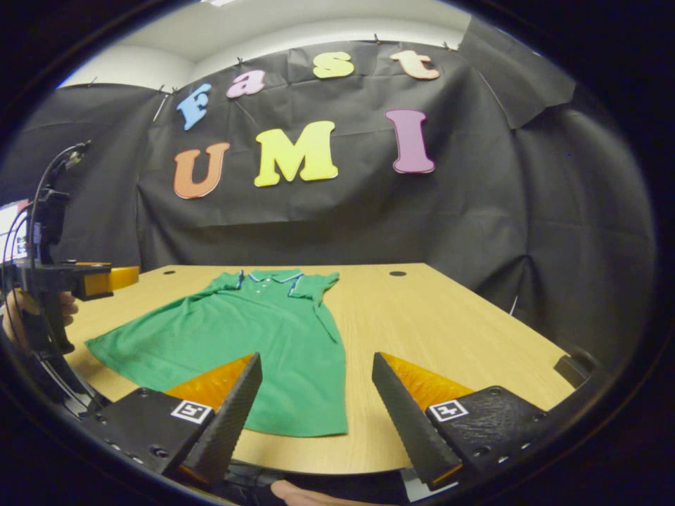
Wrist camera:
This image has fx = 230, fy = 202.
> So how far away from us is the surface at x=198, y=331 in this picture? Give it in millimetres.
306 mm from the camera.
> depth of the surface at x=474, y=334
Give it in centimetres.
I'd say 29.4 cm.
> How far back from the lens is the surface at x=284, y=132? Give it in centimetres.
Roughly 80.1 cm from the viewpoint.
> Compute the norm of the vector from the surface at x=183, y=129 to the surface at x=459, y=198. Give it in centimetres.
It comes to 137.8 cm.
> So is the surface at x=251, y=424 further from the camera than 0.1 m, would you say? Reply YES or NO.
YES
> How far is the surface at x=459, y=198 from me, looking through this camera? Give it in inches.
Close to 28.0 in.
